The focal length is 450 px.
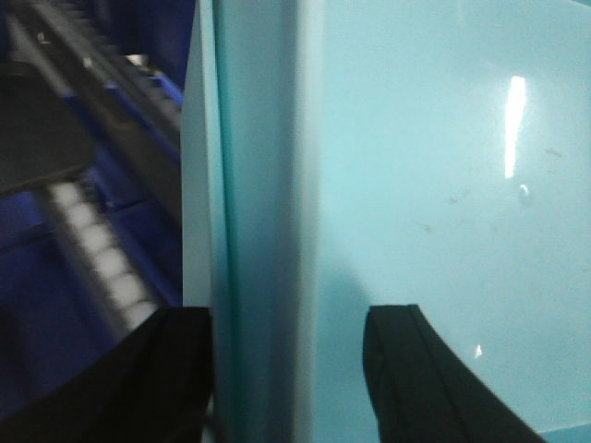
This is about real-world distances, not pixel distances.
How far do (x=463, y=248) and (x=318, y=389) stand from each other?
79mm

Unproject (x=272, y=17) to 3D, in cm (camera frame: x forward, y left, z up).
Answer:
(8.7, 0.2, 3.5)

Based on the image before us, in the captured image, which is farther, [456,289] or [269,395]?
[456,289]

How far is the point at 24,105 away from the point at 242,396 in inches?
18.85

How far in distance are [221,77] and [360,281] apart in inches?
3.38

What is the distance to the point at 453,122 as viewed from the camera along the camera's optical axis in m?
0.174

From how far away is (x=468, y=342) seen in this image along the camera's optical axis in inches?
7.15

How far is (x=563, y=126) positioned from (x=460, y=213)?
7.8 cm

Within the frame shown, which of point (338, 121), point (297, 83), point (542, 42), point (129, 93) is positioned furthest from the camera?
point (129, 93)

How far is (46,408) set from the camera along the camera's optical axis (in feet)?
0.219

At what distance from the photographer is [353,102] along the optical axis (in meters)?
0.154

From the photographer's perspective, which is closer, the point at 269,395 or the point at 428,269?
the point at 269,395

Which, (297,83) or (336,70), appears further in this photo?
(336,70)

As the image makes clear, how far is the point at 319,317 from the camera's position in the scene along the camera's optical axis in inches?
5.93

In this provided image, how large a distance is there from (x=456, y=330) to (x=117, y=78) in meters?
0.540

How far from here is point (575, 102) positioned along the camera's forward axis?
8.61 inches

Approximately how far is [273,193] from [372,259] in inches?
3.11

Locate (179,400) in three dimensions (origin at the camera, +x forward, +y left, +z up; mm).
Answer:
(74, 17, -32)

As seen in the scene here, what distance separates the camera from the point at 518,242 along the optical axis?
0.649ft

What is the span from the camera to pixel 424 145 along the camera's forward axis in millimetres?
167

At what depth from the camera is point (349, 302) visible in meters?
0.159

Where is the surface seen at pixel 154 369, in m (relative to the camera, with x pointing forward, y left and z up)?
(0.080, 0.022, -0.029)

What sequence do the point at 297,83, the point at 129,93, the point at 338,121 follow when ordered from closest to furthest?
the point at 297,83, the point at 338,121, the point at 129,93
